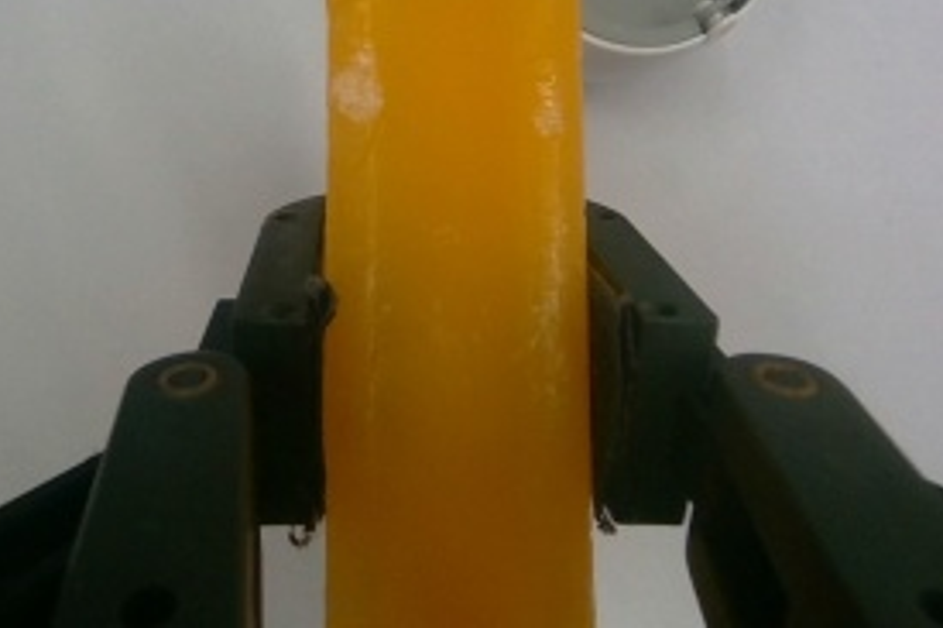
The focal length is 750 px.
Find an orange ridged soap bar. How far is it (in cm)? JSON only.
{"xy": [454, 392], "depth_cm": 8.1}
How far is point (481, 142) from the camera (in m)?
0.082
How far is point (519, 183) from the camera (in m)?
0.082
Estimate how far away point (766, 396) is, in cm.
6.7
